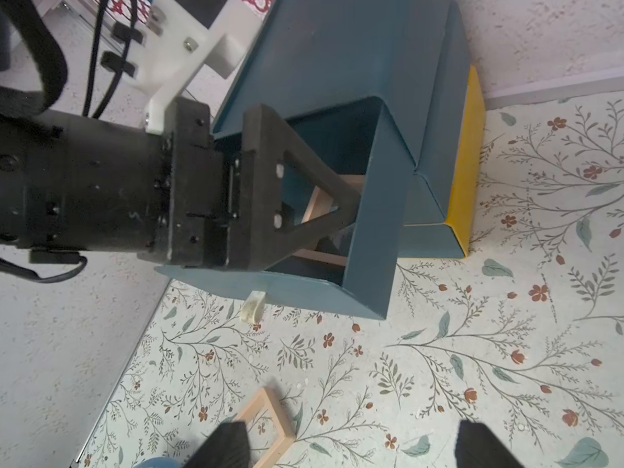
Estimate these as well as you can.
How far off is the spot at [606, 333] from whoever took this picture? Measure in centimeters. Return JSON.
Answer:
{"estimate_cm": 26.5}
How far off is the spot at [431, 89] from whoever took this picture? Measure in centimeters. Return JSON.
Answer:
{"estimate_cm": 28.2}
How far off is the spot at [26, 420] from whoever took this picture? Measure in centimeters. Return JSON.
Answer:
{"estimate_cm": 63.8}
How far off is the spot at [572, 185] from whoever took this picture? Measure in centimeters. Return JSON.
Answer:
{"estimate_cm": 33.6}
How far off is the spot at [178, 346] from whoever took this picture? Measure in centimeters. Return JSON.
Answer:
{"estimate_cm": 59.6}
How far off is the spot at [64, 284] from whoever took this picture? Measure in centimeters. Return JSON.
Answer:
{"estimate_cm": 67.1}
